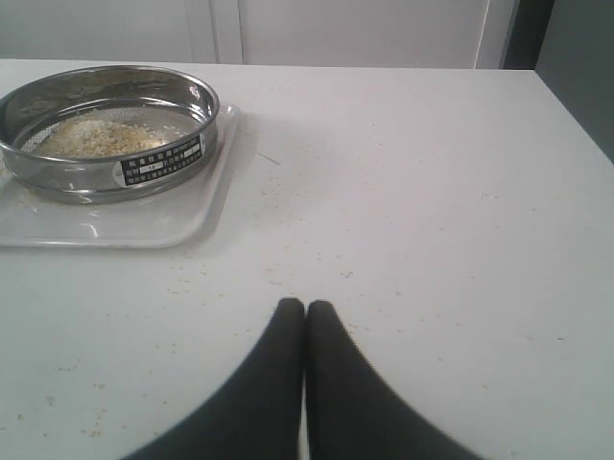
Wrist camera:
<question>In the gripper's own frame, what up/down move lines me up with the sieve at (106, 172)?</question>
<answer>down: 3.8 cm</answer>
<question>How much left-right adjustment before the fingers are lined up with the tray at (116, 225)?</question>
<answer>left: 15.7 cm</answer>
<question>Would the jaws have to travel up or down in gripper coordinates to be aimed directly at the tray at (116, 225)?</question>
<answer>down</answer>
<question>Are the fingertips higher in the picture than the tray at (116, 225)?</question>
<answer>no</answer>
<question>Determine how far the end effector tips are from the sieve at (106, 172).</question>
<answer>32.8 cm</answer>
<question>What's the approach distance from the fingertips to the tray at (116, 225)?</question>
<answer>27.5 cm</answer>
